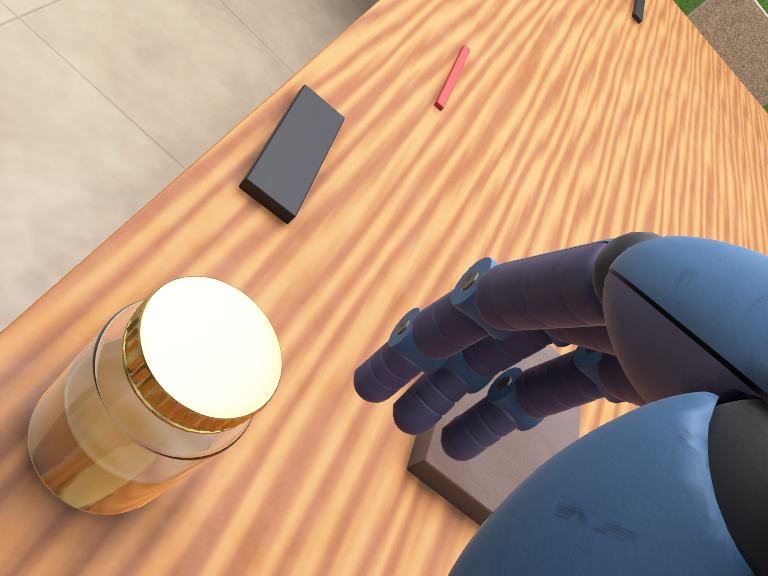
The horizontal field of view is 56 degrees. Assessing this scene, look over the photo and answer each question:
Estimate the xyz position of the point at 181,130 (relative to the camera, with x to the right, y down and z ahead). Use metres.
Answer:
(-0.465, -0.362, 1.656)

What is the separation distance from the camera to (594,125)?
1175 mm

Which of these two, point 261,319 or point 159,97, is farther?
point 159,97

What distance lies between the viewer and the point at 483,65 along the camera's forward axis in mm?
1002

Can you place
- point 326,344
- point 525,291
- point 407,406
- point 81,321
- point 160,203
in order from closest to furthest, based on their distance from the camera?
point 525,291, point 407,406, point 81,321, point 160,203, point 326,344

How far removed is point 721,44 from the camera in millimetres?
2706

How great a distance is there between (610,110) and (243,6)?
1.226m

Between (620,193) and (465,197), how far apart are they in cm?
41.3

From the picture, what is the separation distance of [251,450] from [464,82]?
0.630 metres

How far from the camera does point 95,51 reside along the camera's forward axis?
1.603 metres

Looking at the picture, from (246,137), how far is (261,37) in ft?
5.120

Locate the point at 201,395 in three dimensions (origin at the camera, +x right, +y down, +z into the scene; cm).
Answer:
(-7.8, 4.6, 30.7)

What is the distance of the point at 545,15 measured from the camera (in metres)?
1.288

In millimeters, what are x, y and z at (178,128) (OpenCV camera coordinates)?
(-471, -366, 1653)

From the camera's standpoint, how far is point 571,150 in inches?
41.70

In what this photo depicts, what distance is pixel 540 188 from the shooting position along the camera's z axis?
3.048 ft

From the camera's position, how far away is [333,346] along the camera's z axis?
55.6 centimetres

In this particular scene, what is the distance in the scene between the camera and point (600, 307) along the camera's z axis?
0.140 metres

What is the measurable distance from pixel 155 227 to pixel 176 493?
185 millimetres

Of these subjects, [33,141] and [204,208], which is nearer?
[204,208]

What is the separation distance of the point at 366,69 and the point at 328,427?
17.26 inches

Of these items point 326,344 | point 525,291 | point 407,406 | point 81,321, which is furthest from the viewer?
point 326,344

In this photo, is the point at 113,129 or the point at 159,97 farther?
the point at 159,97
